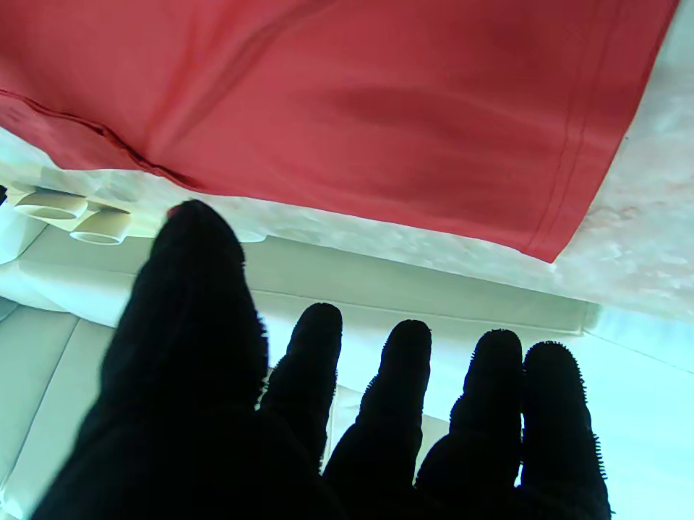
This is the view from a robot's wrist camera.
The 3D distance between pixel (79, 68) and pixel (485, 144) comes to 27.2 centimeters.
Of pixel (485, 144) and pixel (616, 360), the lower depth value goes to pixel (485, 144).
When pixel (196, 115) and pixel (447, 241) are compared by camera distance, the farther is pixel (447, 241).
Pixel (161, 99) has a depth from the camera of 26.6 centimeters.
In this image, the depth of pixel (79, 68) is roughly 26.6 centimeters.
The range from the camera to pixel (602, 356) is 33.9 centimeters.
